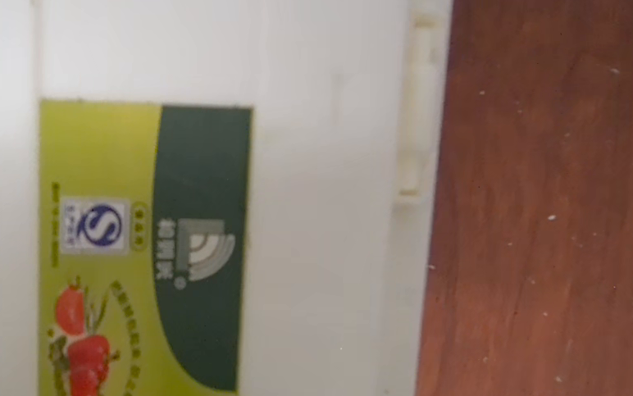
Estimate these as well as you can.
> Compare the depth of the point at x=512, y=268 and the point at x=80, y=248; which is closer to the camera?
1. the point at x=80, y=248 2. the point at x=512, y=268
1
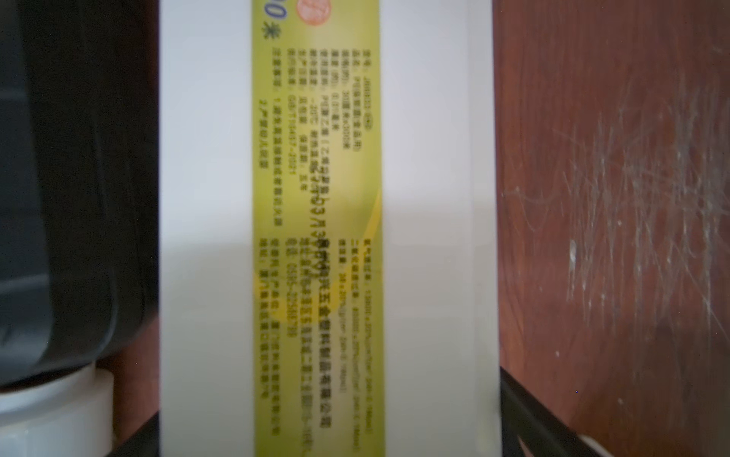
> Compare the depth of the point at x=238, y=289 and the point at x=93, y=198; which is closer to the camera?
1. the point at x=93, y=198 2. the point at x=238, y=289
2
